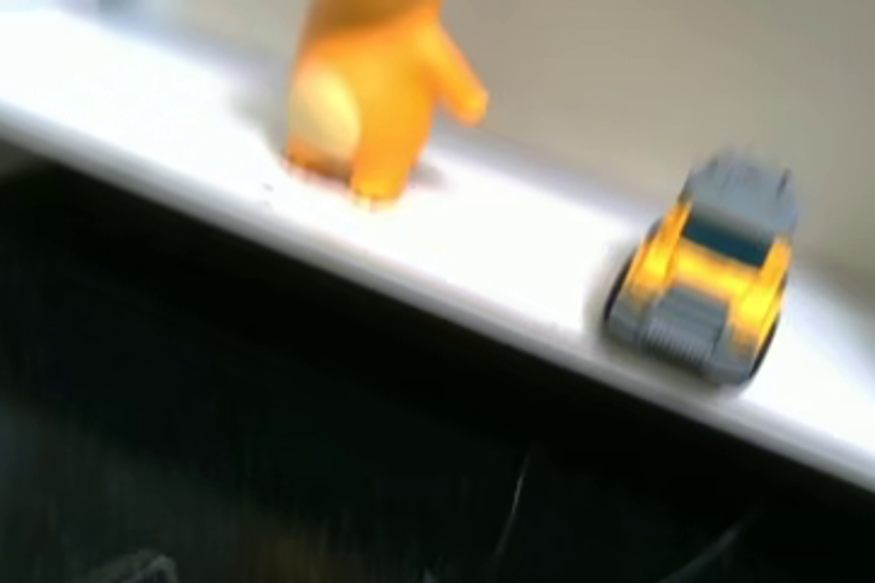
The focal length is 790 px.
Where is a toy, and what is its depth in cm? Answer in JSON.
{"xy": [383, 68], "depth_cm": 32.5}
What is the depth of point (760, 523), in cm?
40.1
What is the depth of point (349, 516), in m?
0.329
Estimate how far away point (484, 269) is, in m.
0.334
